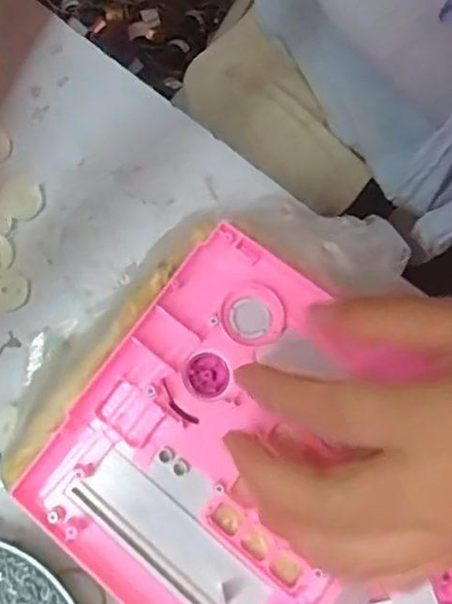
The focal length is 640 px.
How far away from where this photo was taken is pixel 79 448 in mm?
308

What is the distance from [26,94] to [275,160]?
6.76 inches

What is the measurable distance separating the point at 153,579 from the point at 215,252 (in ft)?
0.492

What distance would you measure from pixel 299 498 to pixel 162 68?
0.633m

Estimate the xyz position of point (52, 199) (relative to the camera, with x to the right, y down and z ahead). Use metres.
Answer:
(-0.102, -0.061, 0.360)

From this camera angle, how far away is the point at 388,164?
36.8 centimetres

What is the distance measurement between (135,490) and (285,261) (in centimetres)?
12.9

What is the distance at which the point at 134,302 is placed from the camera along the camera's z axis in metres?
0.310

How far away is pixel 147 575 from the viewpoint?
304 millimetres

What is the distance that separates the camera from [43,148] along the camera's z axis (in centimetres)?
36.5

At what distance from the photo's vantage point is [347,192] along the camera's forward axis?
1.397 feet

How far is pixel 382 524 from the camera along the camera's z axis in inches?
9.55

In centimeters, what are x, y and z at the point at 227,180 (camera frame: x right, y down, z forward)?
(0.0, -7.2, 36.8)

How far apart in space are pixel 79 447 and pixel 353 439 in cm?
13.2

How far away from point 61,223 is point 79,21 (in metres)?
0.504

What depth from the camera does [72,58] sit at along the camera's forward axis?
0.377 metres

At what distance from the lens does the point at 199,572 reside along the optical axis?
0.306m

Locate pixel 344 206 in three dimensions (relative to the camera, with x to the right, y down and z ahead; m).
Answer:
(0.074, -0.065, 0.427)
